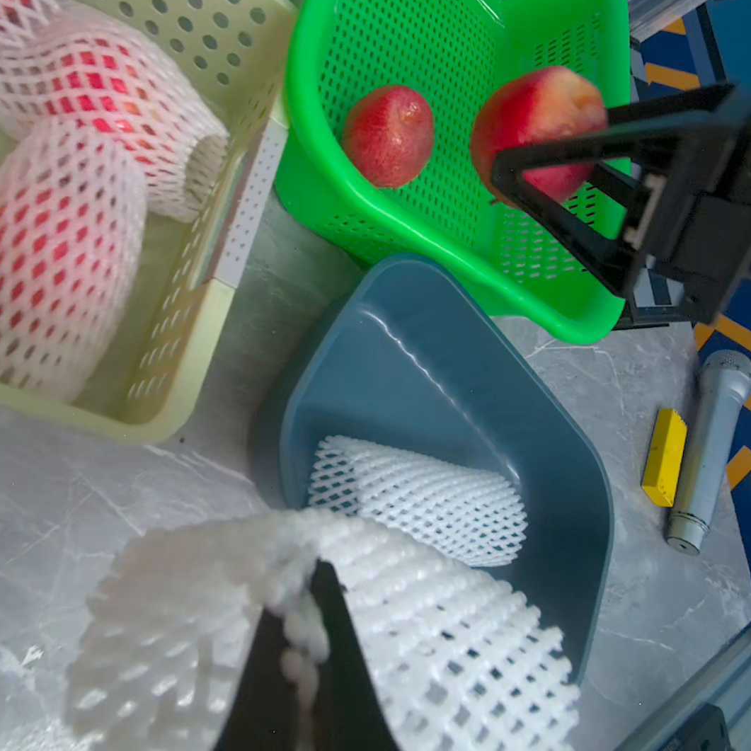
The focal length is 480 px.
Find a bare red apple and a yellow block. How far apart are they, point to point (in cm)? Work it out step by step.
Bare red apple: pixel (390, 124), depth ≈ 30.0 cm
Yellow block: pixel (669, 434), depth ≈ 47.7 cm
Difference across the image ≈ 38.4 cm
Depth difference = 47.7 − 30.0 = 17.7 cm
Distance = √(difference across the image² + depth difference²) = √(38.4² + 17.7²) = 42.3 cm
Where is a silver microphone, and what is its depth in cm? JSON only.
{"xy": [725, 371], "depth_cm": 52.4}
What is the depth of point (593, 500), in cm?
33.5
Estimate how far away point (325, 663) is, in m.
0.07
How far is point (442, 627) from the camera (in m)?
0.10
